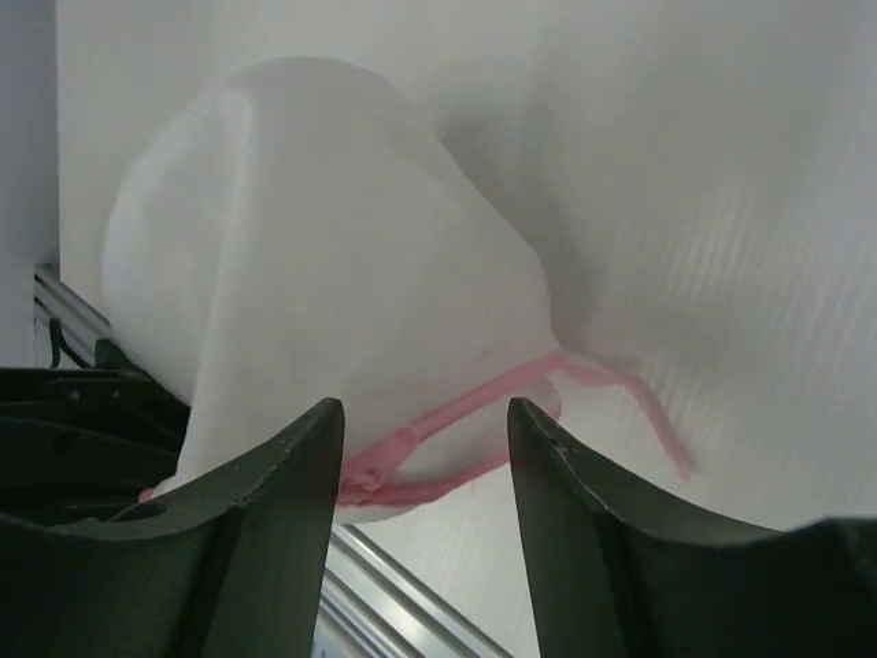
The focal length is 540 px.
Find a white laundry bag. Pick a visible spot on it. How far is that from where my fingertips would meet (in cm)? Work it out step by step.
Where the fingertips would meet: pixel (425, 406), depth: about 14.9 cm
White laundry bag: pixel (303, 254), depth: about 16.2 cm
Ahead = object depth - fingertip depth = 16.2 - 14.9 = 1.3 cm
Right of the fingertips: about -3.7 cm
Down from the fingertips: about -4.4 cm
Distance = sqrt(ahead^2 + right^2 + down^2) = sqrt(1.3^2 + (-3.7)^2 + (-4.4)^2) = 5.9 cm
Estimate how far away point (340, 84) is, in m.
0.17
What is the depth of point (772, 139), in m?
0.18
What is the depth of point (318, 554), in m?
0.12
